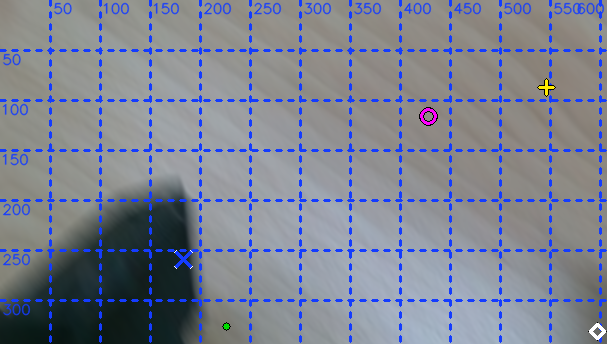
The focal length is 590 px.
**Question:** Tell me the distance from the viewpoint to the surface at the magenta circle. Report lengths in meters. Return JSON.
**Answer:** {"result_m": 0.128}

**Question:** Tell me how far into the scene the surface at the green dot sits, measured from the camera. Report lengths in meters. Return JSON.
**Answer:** {"result_m": 0.110}

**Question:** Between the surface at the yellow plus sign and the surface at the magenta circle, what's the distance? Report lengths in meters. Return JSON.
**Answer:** {"result_m": 0.029}

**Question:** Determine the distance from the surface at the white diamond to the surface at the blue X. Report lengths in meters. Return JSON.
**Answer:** {"result_m": 0.075}

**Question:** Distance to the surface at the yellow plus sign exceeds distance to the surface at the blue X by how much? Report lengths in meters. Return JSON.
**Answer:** {"result_m": 0.041}

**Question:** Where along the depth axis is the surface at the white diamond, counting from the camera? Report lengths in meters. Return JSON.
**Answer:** {"result_m": 0.102}

